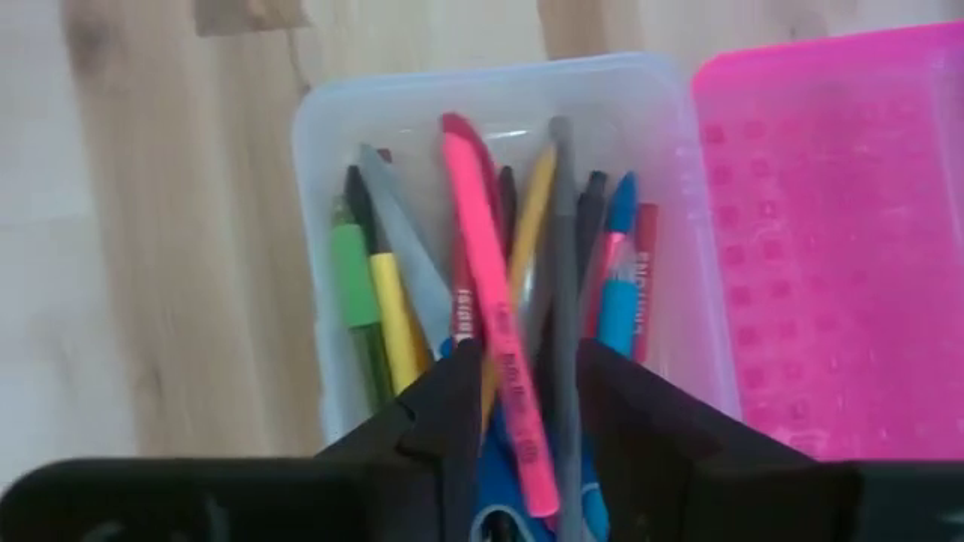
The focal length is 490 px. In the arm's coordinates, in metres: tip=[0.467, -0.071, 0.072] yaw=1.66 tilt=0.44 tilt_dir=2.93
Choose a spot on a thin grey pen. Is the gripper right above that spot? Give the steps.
Thin grey pen: at (430, 295)
Where the gripper would land: (492, 339)
Offset right in the image ≈ -0.020 m
Offset up in the image ≈ 0.015 m
Image right, in the arm's axes = (cos(yaw), sin(yaw)) = (cos(1.66), sin(1.66)) = (-0.089, 0.996)
Image up, in the arm's axes = (-sin(yaw), cos(yaw)) = (-0.996, -0.089)
Move = offset right × image right + offset up × image up = -0.020 × (-0.089, 0.996) + 0.015 × (-0.996, -0.089) = (-0.013, -0.021) m
New position = tip + move = (0.467, -0.071) + (-0.013, -0.021) = (0.454, -0.092) m
Distance to move = √((-0.013)² + (-0.021)²) = 0.025 m
Lined up (within 0.02 m)? 0.025 ≥ 0.02, so no
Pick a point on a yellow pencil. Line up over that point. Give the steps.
Yellow pencil: at (539, 181)
Where the gripper would land: (492, 339)
Offset right in the image ≈ 0.019 m
Offset up in the image ≈ 0.057 m
Image right, in the arm's axes = (cos(yaw), sin(yaw)) = (cos(1.66), sin(1.66)) = (-0.089, 0.996)
Image up, in the arm's axes = (-sin(yaw), cos(yaw)) = (-0.996, -0.089)
Move = offset right × image right + offset up × image up = 0.019 × (-0.089, 0.996) + 0.057 × (-0.996, -0.089) = (-0.058, 0.014) m
New position = tip + move = (0.467, -0.071) + (-0.058, 0.014) = (0.409, -0.057) m
Distance to move = √((-0.058)² + 0.014²) = 0.060 m
Lined up already (within 0.02 m)? 0.060 ≥ 0.02, so no
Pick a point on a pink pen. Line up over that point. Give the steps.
Pink pen: at (484, 249)
Where the gripper would land: (492, 339)
Offset right in the image ≈ -0.002 m
Offset up in the image ≈ 0.030 m
Image right, in the arm's axes = (cos(yaw), sin(yaw)) = (cos(1.66), sin(1.66)) = (-0.089, 0.996)
Image up, in the arm's axes = (-sin(yaw), cos(yaw)) = (-0.996, -0.089)
Move = offset right × image right + offset up × image up = -0.002 × (-0.089, 0.996) + 0.030 × (-0.996, -0.089) = (-0.030, -0.005) m
New position = tip + move = (0.467, -0.071) + (-0.030, -0.005) = (0.437, -0.076) m
Distance to move = √((-0.030)² + (-0.005)²) = 0.030 m
Lined up already (within 0.02 m)? 0.030 ≥ 0.02, so no
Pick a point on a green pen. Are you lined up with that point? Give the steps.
Green pen: at (350, 255)
Where the gripper would land: (492, 339)
Offset right in the image ≈ -0.047 m
Offset up in the image ≈ 0.028 m
Image right, in the arm's axes = (cos(yaw), sin(yaw)) = (cos(1.66), sin(1.66)) = (-0.089, 0.996)
Image up, in the arm's axes = (-sin(yaw), cos(yaw)) = (-0.996, -0.089)
Move = offset right × image right + offset up × image up = -0.047 × (-0.089, 0.996) + 0.028 × (-0.996, -0.089) = (-0.024, -0.049) m
New position = tip + move = (0.467, -0.071) + (-0.024, -0.049) = (0.443, -0.120) m
Distance to move = √((-0.024)² + (-0.049)²) = 0.055 m
Lined up (within 0.02 m)? 0.055 ≥ 0.02, so no
